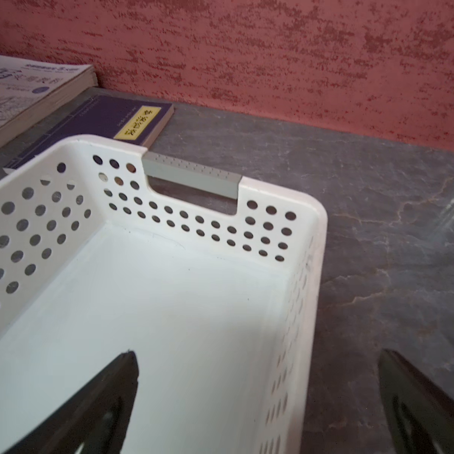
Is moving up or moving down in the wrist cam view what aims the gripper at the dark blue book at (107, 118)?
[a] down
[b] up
[b]
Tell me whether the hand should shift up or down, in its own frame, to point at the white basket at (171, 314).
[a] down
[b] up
[a]
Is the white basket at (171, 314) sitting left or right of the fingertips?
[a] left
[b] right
[a]
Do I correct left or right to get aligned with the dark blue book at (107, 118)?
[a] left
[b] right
[a]
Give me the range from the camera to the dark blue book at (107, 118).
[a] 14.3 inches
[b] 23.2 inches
[a]
